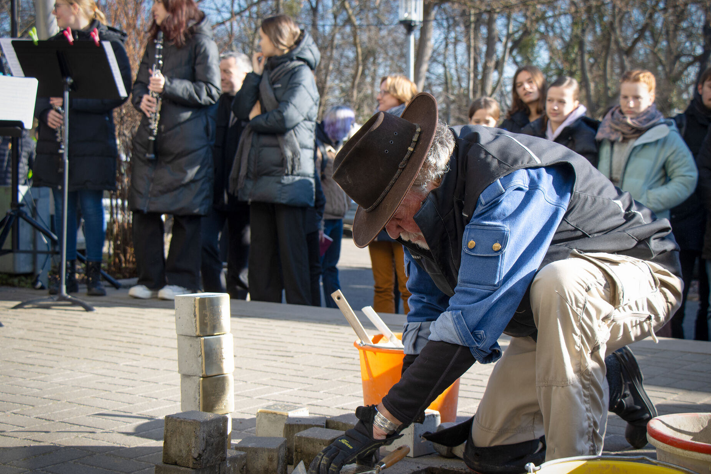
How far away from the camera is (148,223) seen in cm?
652

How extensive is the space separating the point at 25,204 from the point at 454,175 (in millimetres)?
5756

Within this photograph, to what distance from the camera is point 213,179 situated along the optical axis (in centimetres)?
648

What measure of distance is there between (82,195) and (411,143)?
4971 millimetres

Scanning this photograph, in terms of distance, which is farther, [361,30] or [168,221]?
[361,30]

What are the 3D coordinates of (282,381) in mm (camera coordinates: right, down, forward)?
(-391, 769, 3931)

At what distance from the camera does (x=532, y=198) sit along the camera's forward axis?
2220 millimetres

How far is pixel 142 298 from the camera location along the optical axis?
660 centimetres

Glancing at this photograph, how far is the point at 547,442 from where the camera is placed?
2401mm

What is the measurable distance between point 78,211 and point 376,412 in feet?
17.6

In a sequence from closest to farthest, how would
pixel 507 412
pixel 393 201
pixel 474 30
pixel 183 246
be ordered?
pixel 393 201, pixel 507 412, pixel 183 246, pixel 474 30

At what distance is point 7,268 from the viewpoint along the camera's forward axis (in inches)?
312

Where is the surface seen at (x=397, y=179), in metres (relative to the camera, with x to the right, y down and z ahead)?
(0.12, -0.17, 2.21)

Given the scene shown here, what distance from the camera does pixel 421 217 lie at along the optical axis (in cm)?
229

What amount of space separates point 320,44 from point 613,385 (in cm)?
2039

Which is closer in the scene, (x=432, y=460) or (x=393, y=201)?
(x=393, y=201)

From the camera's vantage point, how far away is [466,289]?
83.9 inches

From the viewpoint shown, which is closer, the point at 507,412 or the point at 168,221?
the point at 507,412

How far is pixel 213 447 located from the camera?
2.30 meters

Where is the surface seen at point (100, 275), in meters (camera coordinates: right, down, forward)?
(-2.38, 0.36, 6.94)

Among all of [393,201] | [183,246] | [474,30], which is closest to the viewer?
[393,201]

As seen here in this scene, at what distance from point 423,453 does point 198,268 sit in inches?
152

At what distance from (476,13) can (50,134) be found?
12.7m
